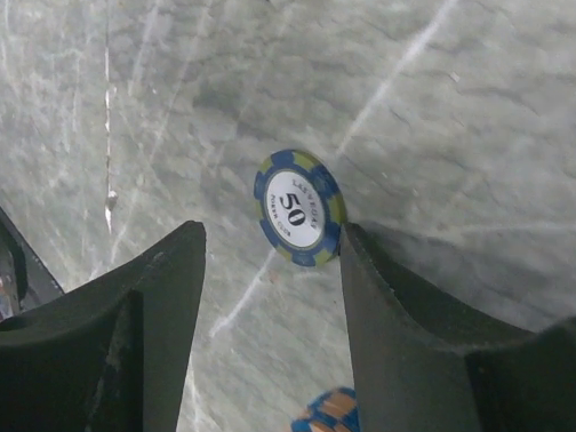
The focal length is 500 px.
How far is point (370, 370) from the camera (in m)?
0.090
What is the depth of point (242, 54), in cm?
17.0
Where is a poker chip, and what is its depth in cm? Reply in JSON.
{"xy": [296, 189], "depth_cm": 16.4}
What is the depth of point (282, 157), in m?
0.167
